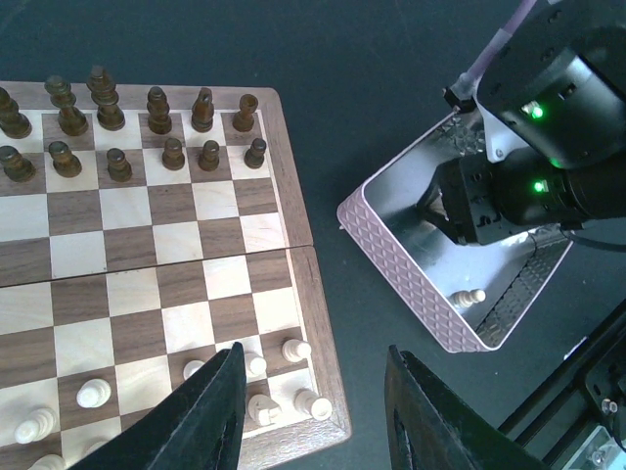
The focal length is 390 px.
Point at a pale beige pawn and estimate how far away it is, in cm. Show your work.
Position in the image: (264, 410)
Edge pixels: (255, 421), (270, 400)
Apparent span = √((270 − 255)² + (421 − 400)²) = 26 px
Physical span ≈ 1.5 cm
Depth = focal length × physical span ÷ apparent span = 390 × 1.5 ÷ 26 = 22.5 cm
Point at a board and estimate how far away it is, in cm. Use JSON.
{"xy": [131, 279], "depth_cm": 25.0}
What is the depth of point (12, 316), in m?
0.223
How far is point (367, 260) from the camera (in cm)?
34.1
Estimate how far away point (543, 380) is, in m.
0.370
